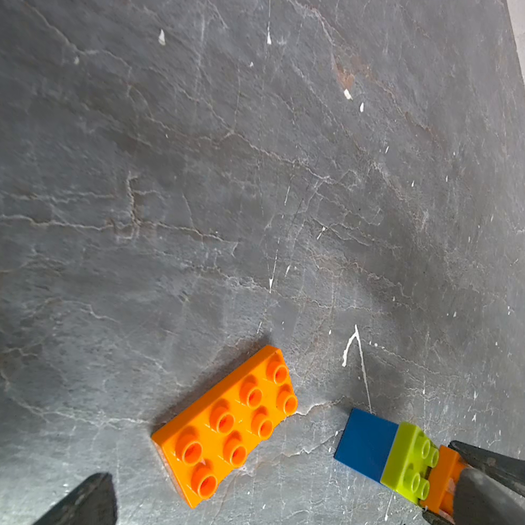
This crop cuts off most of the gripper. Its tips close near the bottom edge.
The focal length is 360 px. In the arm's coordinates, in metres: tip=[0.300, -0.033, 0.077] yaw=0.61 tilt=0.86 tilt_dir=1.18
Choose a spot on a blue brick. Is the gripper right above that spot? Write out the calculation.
Blue brick: at (365, 446)
Spot straight below the gripper: (180, 431)
Offset right in the image ≈ 0.111 m
Offset up in the image ≈ -0.037 m
Image right, in the arm's axes = (cos(yaw), sin(yaw)) = (cos(0.61), sin(0.61)) = (0.820, 0.573)
Image up, in the arm's axes = (-sin(yaw), cos(yaw)) = (-0.573, 0.820)
Move = offset right · image right + offset up · image up = 0.111 · (0.820, 0.573) + (-0.037) · (-0.573, 0.820) = (0.112, 0.033) m
New position = tip + move = (0.300, -0.033) + (0.112, 0.033) = (0.412, 0.000) m
Distance to move = √(0.112² + 0.033²) = 0.117 m
Lined up (within 0.02 m)? 0.117 ≥ 0.02, so no
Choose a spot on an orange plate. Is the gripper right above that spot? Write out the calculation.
Orange plate: at (208, 439)
Spot straight below the gripper: (180, 431)
Offset right in the image ≈ 0.013 m
Offset up in the image ≈ -0.006 m
Image right, in the arm's axes = (cos(yaw), sin(yaw)) = (cos(0.61), sin(0.61)) = (0.820, 0.573)
Image up, in the arm's axes = (-sin(yaw), cos(yaw)) = (-0.573, 0.820)
Move = offset right · image right + offset up · image up = 0.013 · (0.820, 0.573) + (-0.006) · (-0.573, 0.820) = (0.014, 0.003) m
New position = tip + move = (0.300, -0.033) + (0.014, 0.003) = (0.314, -0.030) m
Distance to move = √(0.014² + 0.003²) = 0.014 m
Lined up (within 0.02 m)? 0.014 < 0.02, so yes
